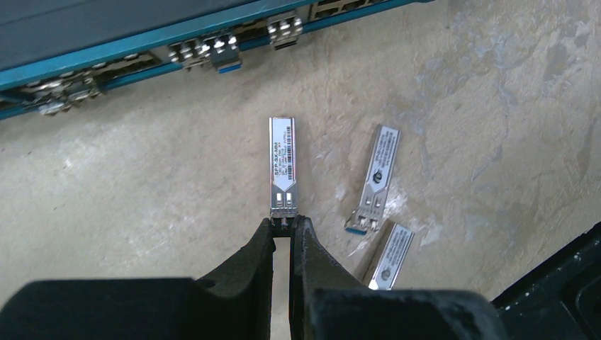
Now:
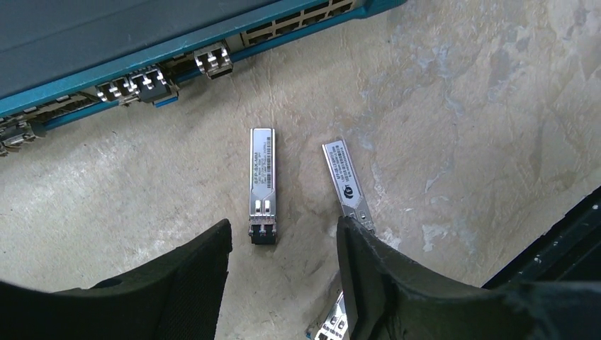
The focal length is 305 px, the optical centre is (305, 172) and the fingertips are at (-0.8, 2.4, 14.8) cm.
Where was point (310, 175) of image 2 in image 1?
[359, 155]
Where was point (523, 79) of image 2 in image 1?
[578, 75]
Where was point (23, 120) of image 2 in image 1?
[89, 76]
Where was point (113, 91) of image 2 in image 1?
[184, 52]
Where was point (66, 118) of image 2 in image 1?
[125, 79]
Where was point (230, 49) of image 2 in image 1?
[302, 19]
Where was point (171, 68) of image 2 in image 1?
[238, 35]
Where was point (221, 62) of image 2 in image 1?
[292, 31]
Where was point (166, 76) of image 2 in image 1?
[236, 42]
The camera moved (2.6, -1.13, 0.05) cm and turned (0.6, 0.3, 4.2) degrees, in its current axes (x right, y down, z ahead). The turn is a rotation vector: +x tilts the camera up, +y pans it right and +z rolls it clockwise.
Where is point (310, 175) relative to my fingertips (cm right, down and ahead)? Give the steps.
In image 1: (359, 155)
Lens distortion: small
Without the rotation = (359, 155) rotated by (-0.6, -0.3, -4.2) degrees = (356, 154)
Shift in x = 356 - 310 = 46 px
Pixels from centre = 356 - 305 = 51 px
Depth = (focal length * move right - pixels from centre * move ahead) / shift = (305 * 2.6 - 51 * 0.05) / 46 = (793 - 2.55) / 46 = 790.45 / 46 = 17.2 cm
Right of the camera = (x - centre x) * depth / focal length = (310 - 305) * 17.2 / 305 = 0.3 cm
Down from the camera = (y - centre y) * depth / focal length = (175 - 172) * 17.2 / 305 = 0.2 cm
From the fingertips = (right, down, depth) - fingertips = (0.3, 0.2, 17.2) - (-0.8, 2.4, 14.8) = (1.1, -2.2, 2.4) cm
Between the fingers? no
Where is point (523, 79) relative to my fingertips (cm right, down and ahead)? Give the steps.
In image 1: (578, 75)
Lens distortion: small
Without the rotation = (578, 75) rotated by (-0.6, -0.3, -4.2) degrees = (567, 59)
Shift in x = 567 - 523 = 44 px
Pixels from centre = 567 - 305 = 262 px
Depth = (focal length * move right - pixels from centre * move ahead) / shift = (305 * 2.6 - 262 * 0.05) / 44 = (793 - 13.1) / 44 = 779.9 / 44 = 17.7 cm
Right of the camera ~ 12.8 cm
Down from the camera ~ -5.5 cm
From the fingertips = (right, down, depth) - fingertips = (12.8, -5.5, 17.7) - (-0.8, 2.4, 14.8) = (13.6, -7.9, 2.9) cm
Between the fingers? no
